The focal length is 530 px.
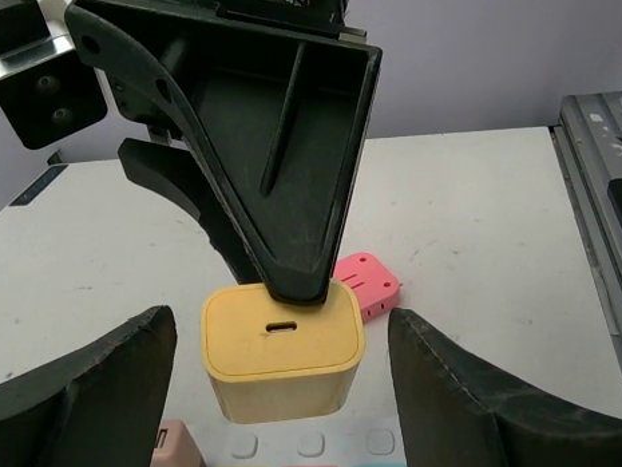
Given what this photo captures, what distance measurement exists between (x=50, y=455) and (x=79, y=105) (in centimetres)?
18.9

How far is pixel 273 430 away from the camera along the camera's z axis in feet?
1.056

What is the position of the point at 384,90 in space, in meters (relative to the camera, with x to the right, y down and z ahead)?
(0.095, -0.184, 0.689)

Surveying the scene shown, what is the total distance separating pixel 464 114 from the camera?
0.689 meters

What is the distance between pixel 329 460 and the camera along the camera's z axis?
0.979 ft

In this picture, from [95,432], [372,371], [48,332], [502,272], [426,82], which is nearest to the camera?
[95,432]

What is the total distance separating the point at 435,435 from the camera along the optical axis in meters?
0.095

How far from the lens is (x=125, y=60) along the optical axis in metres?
0.169

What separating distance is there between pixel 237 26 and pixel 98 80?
9.8 centimetres

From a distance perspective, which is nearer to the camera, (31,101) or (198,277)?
(31,101)

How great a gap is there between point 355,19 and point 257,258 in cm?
56.8

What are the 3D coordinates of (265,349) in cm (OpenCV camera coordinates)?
(-1.2, 3.0, 13.3)

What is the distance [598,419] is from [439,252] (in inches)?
16.26

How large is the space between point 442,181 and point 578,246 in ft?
0.533

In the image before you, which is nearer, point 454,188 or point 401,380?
point 401,380

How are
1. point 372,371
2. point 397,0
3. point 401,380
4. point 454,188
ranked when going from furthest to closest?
point 397,0
point 454,188
point 372,371
point 401,380

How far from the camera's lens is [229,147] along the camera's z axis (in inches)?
6.24

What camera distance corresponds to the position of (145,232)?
0.592m

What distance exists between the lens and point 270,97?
0.168m

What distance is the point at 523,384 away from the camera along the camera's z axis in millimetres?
90

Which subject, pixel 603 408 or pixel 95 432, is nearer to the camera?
pixel 95 432

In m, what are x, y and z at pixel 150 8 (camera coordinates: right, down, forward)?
(-0.050, -0.070, 0.165)

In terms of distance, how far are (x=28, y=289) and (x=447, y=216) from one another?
0.439 metres
